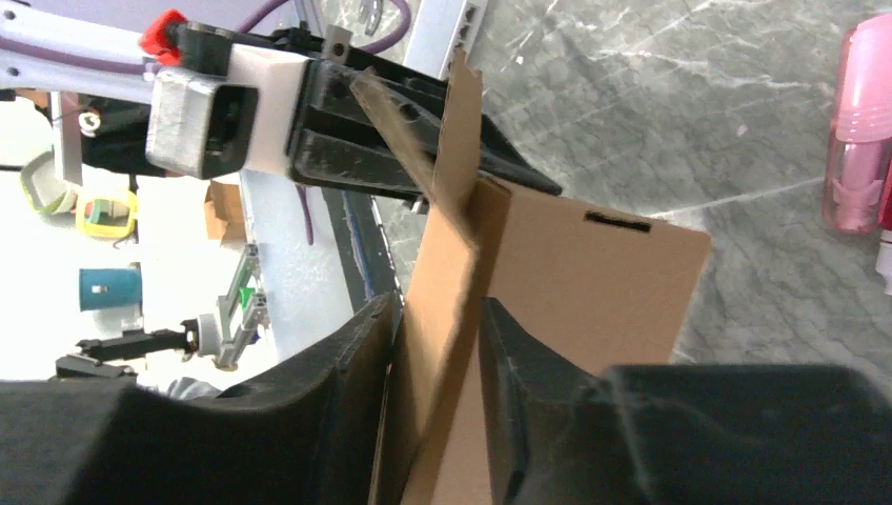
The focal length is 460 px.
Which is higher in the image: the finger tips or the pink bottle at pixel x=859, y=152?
the pink bottle at pixel x=859, y=152

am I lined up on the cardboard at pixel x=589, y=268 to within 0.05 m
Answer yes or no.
no

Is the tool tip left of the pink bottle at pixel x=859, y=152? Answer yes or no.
yes

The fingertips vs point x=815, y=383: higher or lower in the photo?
higher

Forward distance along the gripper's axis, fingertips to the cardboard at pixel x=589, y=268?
0.028 m

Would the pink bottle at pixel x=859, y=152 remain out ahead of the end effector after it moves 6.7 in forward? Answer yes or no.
no

